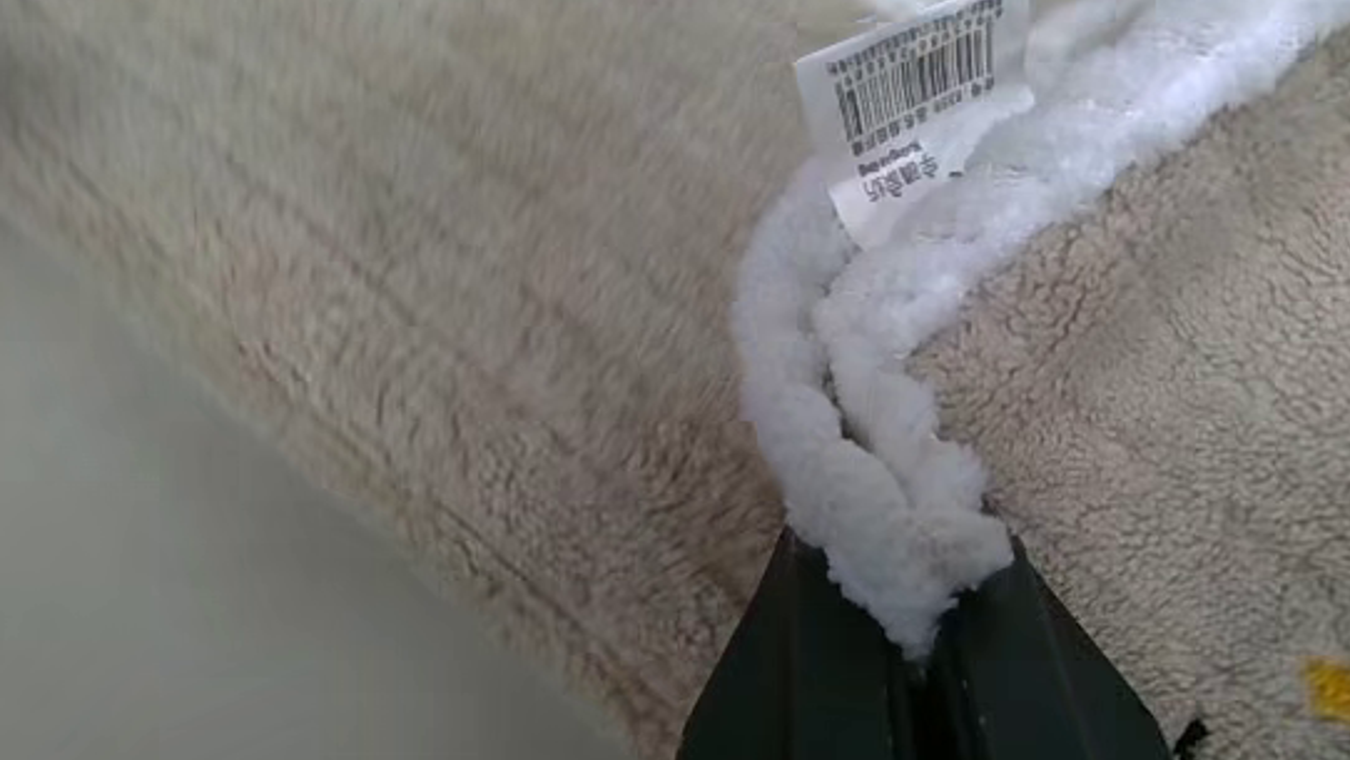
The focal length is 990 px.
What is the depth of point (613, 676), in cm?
9.2
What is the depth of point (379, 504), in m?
0.101
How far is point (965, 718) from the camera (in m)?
0.062
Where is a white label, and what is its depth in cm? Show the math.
Location: (905, 98)
Endpoints: (819, 159), (1023, 78)
Apparent size = sqrt((1023 - 819)**2 + (159 - 78)**2) = 219 px
Real size ~ 2.2 cm
Distance from the camera = focal length * real size / apparent size = 990 * 2.2 / 219 = 9.9 cm
